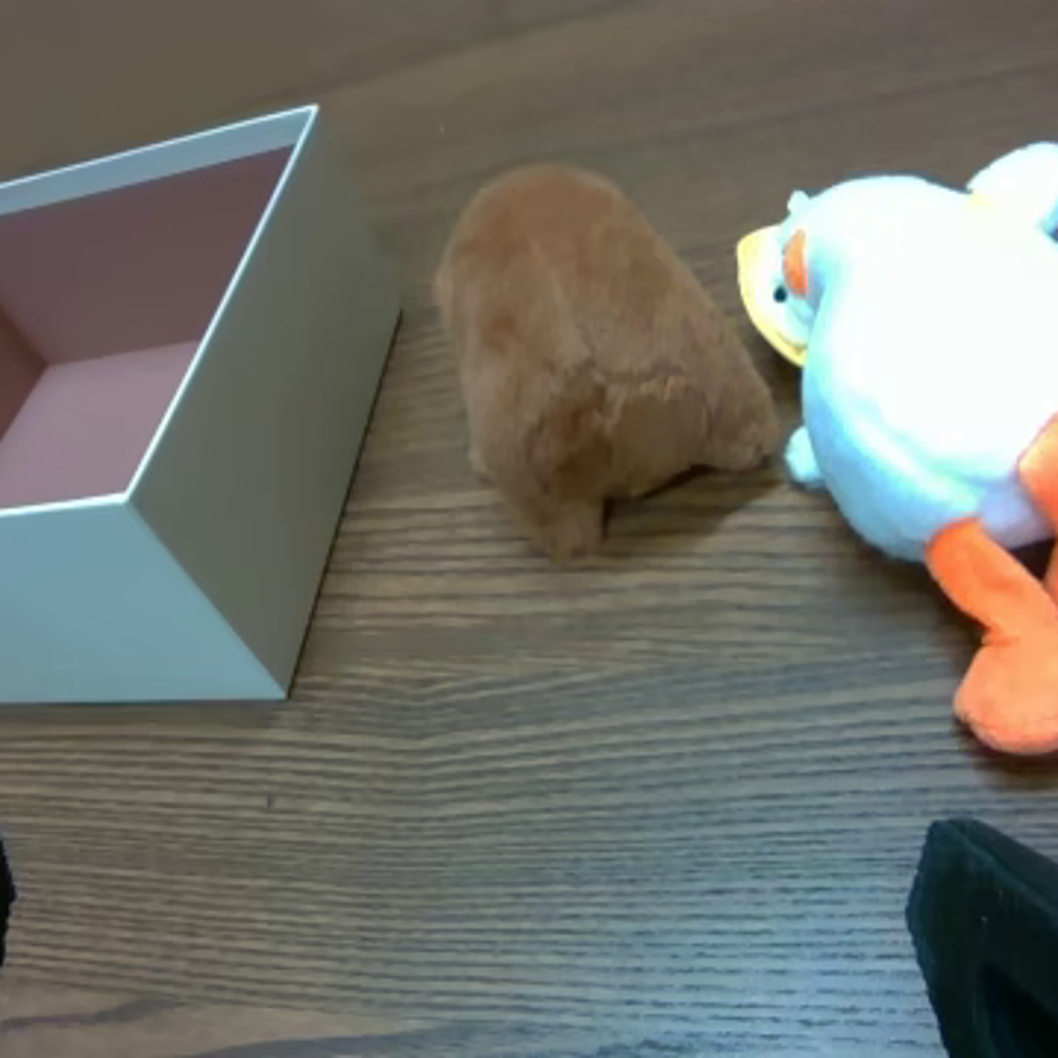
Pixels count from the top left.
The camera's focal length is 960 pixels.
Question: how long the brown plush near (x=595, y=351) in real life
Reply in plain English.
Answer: Tip to tip, the brown plush near (x=595, y=351) measures about 3.9 inches.

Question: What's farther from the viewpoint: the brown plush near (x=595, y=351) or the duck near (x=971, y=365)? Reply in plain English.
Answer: Of the brown plush near (x=595, y=351) and the duck near (x=971, y=365), the more remote from the camera is the brown plush.

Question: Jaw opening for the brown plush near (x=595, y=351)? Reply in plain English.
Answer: The width of the brown plush near (x=595, y=351) is 2.8 inches.

